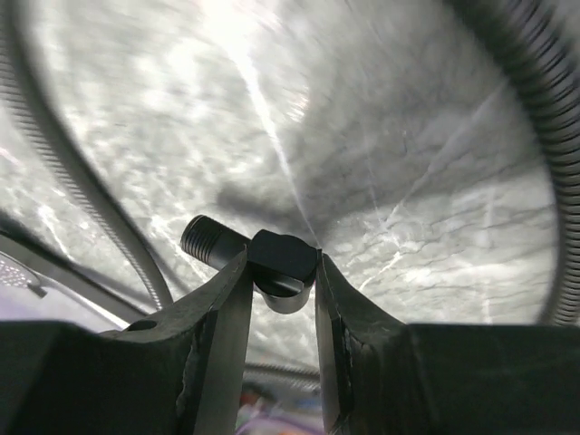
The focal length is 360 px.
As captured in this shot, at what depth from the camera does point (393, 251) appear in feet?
0.537

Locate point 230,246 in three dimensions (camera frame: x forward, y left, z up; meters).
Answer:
(0.159, 0.029, -0.013)

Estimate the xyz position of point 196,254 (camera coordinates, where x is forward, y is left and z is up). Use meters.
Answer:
(0.163, 0.046, -0.018)

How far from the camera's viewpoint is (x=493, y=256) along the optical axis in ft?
0.477

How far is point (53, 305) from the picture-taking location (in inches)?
13.87

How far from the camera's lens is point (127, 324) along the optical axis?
0.321 metres

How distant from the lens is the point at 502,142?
4.19 inches

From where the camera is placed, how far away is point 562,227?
0.394ft

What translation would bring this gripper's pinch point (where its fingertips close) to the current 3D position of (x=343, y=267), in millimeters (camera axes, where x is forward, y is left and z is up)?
(39, -30, -9)

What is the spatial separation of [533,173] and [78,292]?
34.8 centimetres

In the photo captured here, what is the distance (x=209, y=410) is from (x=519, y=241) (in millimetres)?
124

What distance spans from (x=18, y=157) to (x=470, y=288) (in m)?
0.259

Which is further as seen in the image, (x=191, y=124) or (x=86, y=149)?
(x=86, y=149)

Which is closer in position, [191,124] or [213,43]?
[213,43]

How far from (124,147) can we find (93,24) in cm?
5.8

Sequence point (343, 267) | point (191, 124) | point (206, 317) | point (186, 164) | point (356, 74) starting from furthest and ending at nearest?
point (343, 267) > point (186, 164) > point (191, 124) > point (356, 74) > point (206, 317)

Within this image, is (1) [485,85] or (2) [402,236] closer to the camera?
(1) [485,85]

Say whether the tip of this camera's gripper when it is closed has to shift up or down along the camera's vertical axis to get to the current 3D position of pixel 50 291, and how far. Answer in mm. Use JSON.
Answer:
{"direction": "down", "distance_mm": 52}

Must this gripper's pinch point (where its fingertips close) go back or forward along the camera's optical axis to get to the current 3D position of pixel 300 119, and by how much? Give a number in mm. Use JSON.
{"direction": "back", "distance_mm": 26}

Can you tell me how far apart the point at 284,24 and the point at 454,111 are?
0.055 meters

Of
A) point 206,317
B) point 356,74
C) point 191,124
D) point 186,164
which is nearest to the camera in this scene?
point 206,317

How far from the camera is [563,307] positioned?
0.146m

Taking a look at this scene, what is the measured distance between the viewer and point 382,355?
0.037 metres

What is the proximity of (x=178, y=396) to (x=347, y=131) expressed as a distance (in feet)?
0.306

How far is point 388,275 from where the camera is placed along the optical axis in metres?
0.180

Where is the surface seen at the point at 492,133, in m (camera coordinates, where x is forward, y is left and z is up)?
(0.105, -0.058, 0.024)

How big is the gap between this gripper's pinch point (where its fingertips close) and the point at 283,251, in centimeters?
2.3
